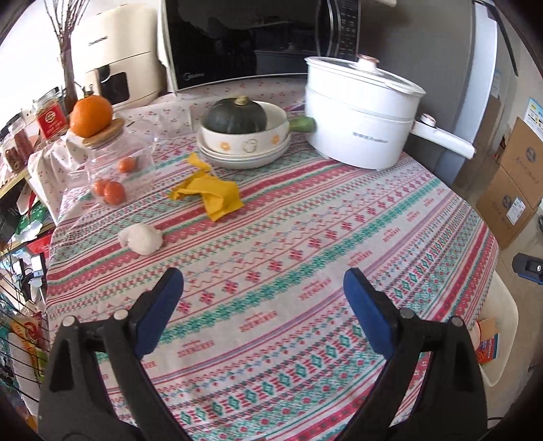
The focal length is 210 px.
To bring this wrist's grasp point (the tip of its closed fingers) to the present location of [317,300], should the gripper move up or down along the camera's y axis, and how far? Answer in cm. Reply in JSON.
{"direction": "down", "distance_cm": 5.9}

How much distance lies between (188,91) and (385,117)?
39.6 centimetres

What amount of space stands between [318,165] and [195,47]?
12.99 inches

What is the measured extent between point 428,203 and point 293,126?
0.290 m

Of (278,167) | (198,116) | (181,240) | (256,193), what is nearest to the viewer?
(181,240)

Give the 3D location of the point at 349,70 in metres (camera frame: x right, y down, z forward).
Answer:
(0.125, -0.206, 0.230)

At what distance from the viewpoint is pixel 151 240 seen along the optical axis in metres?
0.228

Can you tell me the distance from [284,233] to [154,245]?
0.165m

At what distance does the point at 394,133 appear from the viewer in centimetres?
28.0

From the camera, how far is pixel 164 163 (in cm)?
37.8

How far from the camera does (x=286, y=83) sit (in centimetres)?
44.5

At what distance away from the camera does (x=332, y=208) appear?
293 mm

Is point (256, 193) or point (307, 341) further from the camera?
point (256, 193)

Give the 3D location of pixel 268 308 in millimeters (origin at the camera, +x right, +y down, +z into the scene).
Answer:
(6, 99, 201)

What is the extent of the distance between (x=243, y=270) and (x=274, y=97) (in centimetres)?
42.3

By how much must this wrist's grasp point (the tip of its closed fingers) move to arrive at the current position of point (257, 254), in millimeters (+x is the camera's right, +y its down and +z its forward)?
(-6, 14, 115)

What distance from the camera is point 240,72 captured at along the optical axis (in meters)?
0.367

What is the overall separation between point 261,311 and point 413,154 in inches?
24.86

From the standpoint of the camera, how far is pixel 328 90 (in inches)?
11.04

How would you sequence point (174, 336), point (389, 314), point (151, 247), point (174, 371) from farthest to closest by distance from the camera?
point (151, 247)
point (174, 336)
point (174, 371)
point (389, 314)

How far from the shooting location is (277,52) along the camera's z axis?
1.172 ft

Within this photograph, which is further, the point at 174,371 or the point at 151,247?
the point at 151,247

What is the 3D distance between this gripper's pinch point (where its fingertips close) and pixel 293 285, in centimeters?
10.4

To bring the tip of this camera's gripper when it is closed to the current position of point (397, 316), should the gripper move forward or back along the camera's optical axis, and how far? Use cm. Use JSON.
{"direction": "back", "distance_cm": 6.7}

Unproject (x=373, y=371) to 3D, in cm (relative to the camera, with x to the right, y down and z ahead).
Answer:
(11.2, 16.0, 14.3)

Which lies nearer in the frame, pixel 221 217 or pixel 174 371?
pixel 174 371

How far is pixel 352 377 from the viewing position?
0.471ft
